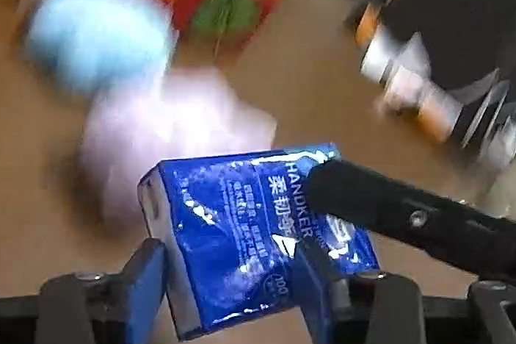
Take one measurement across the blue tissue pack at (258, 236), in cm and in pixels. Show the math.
Real span ≈ 5.6 cm
Edge pixels: (234, 154), (281, 311)
Span in the image = √((281 − 234)² + (311 − 154)²) = 164 px
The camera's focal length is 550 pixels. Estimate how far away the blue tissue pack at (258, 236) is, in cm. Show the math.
Distance from the camera = focal length × real span ÷ span in the image = 550 × 5.6 ÷ 164 = 18.8 cm
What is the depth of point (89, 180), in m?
0.253
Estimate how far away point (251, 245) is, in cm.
17.6
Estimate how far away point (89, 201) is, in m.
0.244
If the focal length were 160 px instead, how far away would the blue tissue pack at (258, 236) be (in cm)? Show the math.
Distance from the camera = focal length × real span ÷ span in the image = 160 × 5.6 ÷ 164 = 5.5 cm
